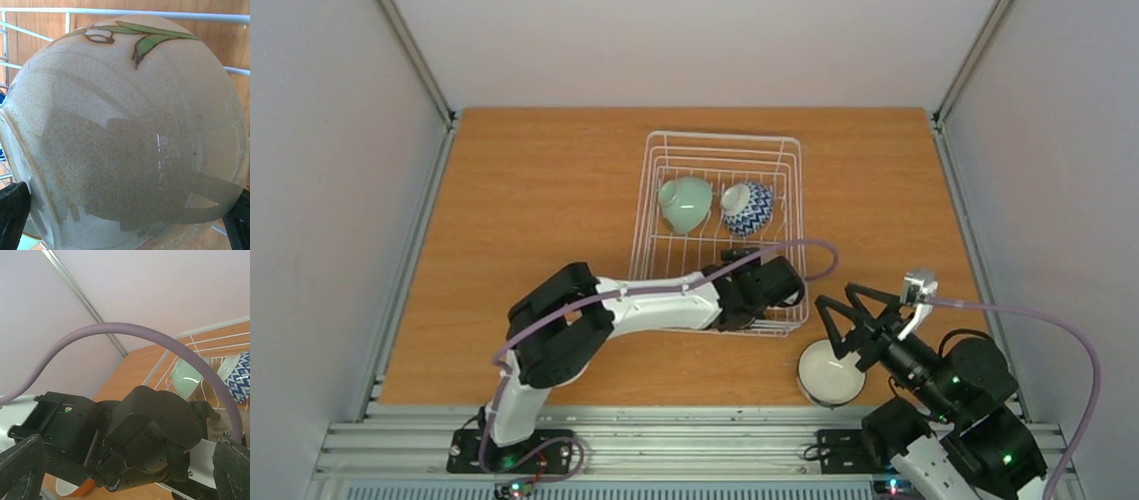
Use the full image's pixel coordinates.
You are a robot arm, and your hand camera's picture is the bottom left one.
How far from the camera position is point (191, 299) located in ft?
2.268

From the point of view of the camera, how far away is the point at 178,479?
18.7 cm

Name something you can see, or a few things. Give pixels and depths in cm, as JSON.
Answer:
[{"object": "orange-sided bowl", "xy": [68, 489], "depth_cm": 50.3}]

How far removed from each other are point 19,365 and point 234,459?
2.793ft

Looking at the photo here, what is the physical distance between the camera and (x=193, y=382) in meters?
0.441

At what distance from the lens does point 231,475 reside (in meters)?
0.078

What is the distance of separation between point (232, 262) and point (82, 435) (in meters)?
0.608

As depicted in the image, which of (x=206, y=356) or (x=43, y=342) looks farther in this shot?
(x=43, y=342)

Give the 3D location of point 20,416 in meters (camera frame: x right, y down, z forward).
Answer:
(-0.106, 0.042, 0.209)

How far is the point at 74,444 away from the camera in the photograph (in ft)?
0.618

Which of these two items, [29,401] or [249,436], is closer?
[29,401]

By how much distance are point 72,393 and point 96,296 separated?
17.87 inches

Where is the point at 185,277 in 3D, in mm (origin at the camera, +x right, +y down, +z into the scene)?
(195, -312, 649)

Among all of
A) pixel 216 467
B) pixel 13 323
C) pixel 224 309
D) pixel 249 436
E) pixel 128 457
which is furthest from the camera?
pixel 13 323

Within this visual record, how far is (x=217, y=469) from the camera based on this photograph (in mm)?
87

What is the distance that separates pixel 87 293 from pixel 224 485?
984 mm

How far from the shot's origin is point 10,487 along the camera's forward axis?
70 millimetres

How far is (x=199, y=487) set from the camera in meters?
0.239
